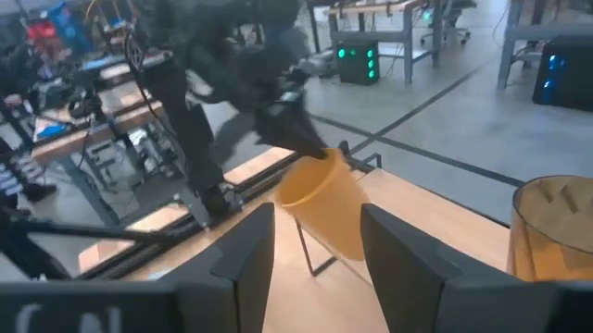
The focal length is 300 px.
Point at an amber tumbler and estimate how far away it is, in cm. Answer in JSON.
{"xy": [320, 194], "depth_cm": 30.4}
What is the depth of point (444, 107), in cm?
280.7
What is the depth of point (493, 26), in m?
4.140
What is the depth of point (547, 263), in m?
0.224
